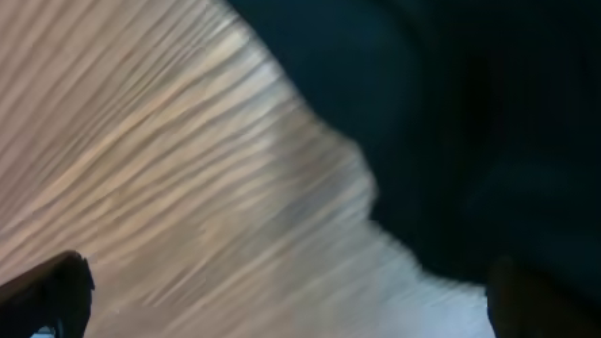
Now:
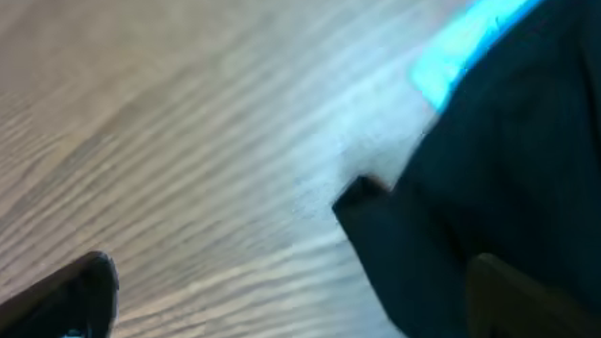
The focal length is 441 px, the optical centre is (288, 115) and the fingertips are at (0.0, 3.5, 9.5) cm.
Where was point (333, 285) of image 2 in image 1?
[242, 111]
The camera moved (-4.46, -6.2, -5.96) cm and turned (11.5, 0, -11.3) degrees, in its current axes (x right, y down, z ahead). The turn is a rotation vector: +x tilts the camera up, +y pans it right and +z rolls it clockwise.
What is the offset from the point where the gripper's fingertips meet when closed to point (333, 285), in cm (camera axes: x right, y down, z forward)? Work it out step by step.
In image 1: (242, 111)
Lens distortion: small
Corrected for the turn = (242, 111) rotated by (-11.5, 0, 11.3) degrees = (234, 191)
Disparity in x = 234 - 333 = -99 px
Pixels from centre = 234 - 288 = -54 px
Depth = (focal length × move right - pixels from centre × move ahead) / disparity = (441 × (-4.46) - (-54) × (-5.96)) / (-99) = (-1966.86 - 321.84) / (-99) = -2288.7 / (-99) = 23.1 cm
Right of the camera = (x - centre x) × depth / focal length = (333 - 288) × 23.1 / 441 = 2.4 cm
Down from the camera = (y - centre y) × depth / focal length = (285 - 115) × 23.1 / 441 = 8.9 cm
From the fingertips = (right, down, depth) - fingertips = (2.4, 8.9, 23.1) - (0.0, 3.5, 9.5) = (2.4, 5.4, 13.6) cm
Between the fingers? no
